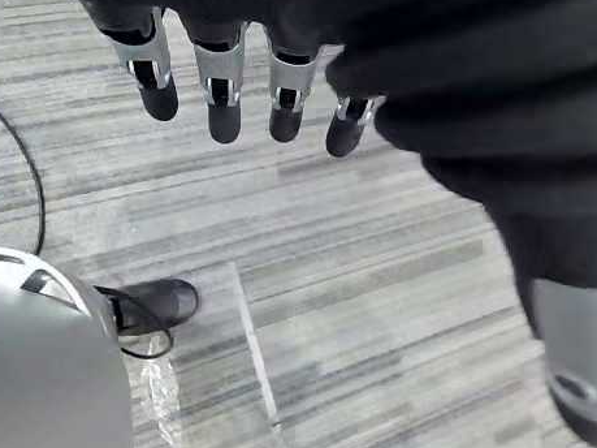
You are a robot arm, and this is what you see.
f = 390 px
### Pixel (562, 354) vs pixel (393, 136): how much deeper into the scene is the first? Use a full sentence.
With pixel (393, 136) set to zero depth, pixel (562, 354) sits at 0.023 meters.

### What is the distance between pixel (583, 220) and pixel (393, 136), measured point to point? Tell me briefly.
Straight-line distance, pixel (583, 220) to pixel (393, 136): 0.046 meters.

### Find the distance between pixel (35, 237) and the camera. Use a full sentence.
The camera is separated from pixel (35, 237) by 0.549 meters.

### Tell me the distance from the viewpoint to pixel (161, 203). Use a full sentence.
The depth of pixel (161, 203) is 0.598 meters.

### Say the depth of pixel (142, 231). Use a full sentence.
Measured from the camera, pixel (142, 231) is 0.586 meters away.

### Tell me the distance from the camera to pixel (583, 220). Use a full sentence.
The z-distance from the camera to pixel (583, 220) is 0.086 meters.

